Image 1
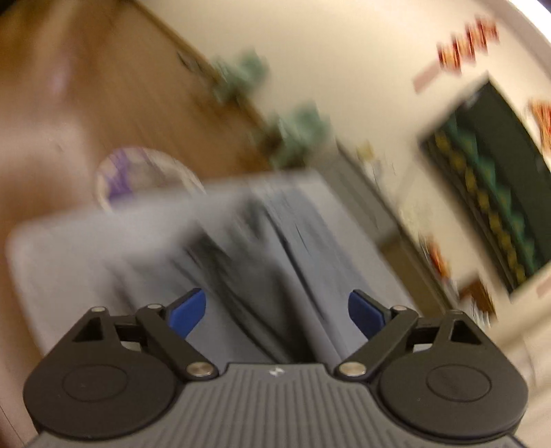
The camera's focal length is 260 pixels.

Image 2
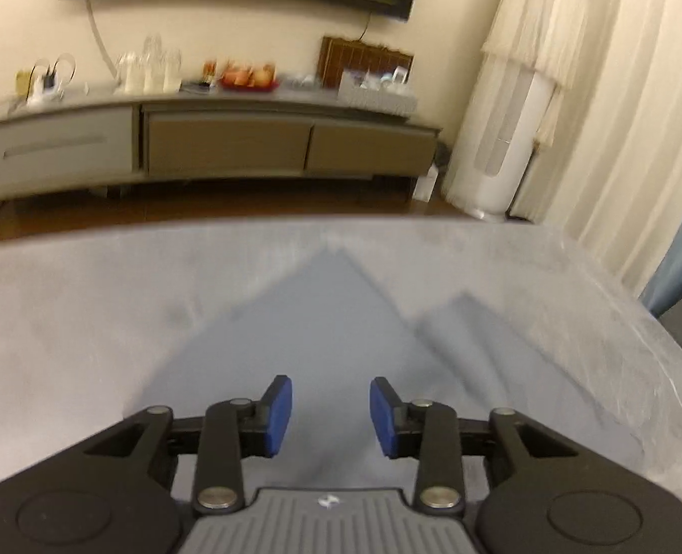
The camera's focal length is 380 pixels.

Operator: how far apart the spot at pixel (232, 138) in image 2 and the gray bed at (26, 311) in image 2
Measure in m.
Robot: 1.05 metres
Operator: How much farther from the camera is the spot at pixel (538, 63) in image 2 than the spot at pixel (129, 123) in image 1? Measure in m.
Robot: 0.27 metres
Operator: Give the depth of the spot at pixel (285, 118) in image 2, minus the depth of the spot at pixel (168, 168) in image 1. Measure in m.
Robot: 0.62 metres
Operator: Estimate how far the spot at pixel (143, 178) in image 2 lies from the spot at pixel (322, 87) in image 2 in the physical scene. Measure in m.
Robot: 0.81 metres
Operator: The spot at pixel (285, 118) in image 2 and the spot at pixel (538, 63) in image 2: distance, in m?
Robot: 1.16 metres
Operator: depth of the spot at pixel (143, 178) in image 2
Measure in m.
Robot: 1.12 metres
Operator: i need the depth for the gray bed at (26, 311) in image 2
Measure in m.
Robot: 0.25 metres
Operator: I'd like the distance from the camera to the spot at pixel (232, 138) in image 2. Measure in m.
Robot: 1.17 metres
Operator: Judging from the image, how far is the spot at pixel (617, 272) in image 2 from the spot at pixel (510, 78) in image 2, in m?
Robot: 1.04 metres
